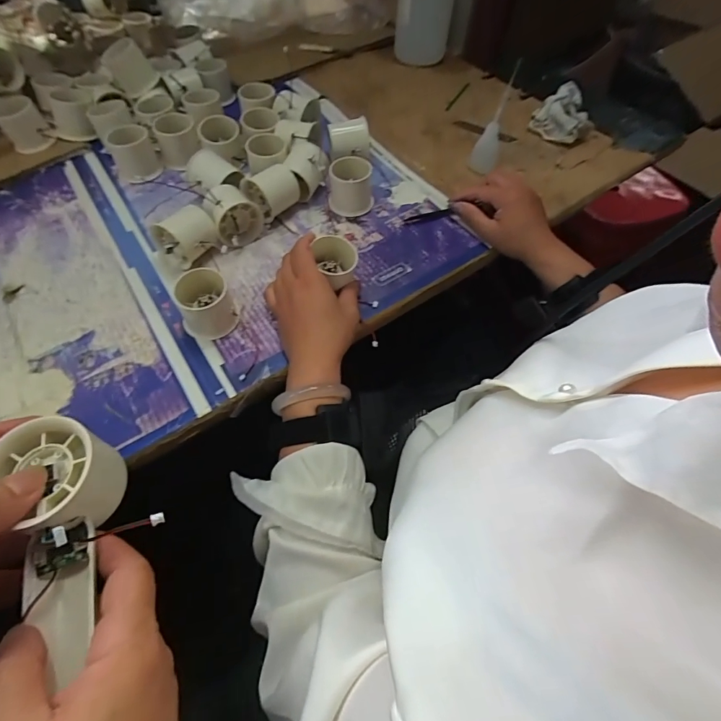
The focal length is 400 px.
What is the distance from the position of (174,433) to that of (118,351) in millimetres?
110

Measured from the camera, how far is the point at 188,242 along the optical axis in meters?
0.418

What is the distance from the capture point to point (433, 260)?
1.548ft

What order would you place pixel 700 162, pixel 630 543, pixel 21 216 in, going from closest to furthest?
pixel 630 543
pixel 21 216
pixel 700 162

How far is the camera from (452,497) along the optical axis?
227 mm

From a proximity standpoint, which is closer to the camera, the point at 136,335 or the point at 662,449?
the point at 662,449

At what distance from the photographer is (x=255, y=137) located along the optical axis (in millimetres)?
495

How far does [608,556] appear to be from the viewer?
15.0 centimetres

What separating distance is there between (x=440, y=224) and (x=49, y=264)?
0.464 metres

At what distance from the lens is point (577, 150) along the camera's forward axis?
1.927ft

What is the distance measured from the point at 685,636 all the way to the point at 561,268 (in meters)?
0.405

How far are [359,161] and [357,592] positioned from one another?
445 mm

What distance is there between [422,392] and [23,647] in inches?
14.79

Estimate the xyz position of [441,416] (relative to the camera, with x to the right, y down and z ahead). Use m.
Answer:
(0.075, 0.051, 0.392)

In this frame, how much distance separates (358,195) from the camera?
478 millimetres

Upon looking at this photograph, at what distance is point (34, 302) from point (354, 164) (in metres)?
0.391

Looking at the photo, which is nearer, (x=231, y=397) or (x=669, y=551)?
(x=669, y=551)

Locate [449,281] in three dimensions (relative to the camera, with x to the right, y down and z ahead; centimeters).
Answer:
(10.3, -9.3, 47.1)

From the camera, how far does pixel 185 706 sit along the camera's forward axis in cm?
77.5

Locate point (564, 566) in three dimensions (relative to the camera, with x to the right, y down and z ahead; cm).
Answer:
(7.4, 7.4, 15.8)

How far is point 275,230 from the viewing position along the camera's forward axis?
484 mm

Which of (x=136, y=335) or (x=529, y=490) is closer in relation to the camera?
(x=529, y=490)

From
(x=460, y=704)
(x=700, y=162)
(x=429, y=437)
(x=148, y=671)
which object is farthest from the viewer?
(x=700, y=162)
